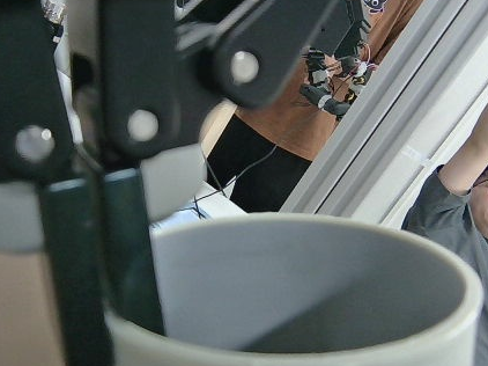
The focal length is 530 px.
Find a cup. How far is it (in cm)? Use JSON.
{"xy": [317, 329], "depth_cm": 16.8}
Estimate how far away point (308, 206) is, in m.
0.528
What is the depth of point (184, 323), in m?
0.163
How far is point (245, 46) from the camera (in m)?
0.099
